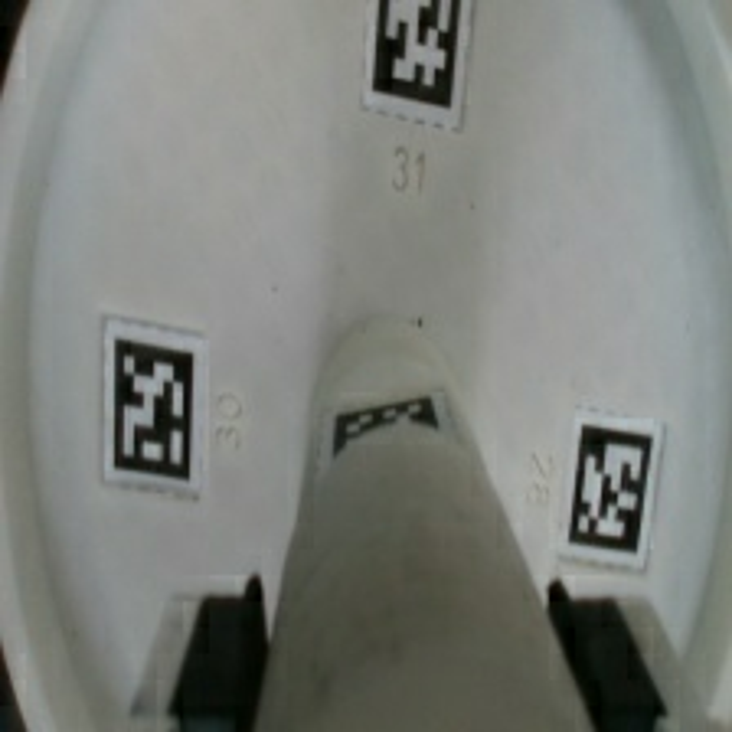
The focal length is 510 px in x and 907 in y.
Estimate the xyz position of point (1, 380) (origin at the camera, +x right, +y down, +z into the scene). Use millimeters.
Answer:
(-87, 3, 122)

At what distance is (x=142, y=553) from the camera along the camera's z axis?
0.458ft

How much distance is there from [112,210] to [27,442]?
0.130 feet

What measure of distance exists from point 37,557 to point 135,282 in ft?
0.154

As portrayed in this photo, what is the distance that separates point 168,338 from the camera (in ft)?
0.433

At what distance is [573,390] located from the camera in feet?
0.446

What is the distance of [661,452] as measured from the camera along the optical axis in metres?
0.139

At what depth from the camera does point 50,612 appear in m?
0.134

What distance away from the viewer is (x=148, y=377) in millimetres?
133

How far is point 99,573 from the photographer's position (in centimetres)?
14.0

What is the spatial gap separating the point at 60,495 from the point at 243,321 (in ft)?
0.180

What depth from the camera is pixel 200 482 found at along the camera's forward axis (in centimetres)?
13.8

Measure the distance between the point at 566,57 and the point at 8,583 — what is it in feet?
0.504

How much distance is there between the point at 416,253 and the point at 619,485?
66 mm

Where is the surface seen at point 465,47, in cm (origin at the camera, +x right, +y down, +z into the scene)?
(2.3, -4.2, 12.4)

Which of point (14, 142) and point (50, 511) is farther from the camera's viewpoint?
point (50, 511)

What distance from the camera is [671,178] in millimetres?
129

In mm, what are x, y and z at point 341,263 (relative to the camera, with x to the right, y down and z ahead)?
(-8, -14, 131)

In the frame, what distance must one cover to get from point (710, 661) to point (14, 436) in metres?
0.185
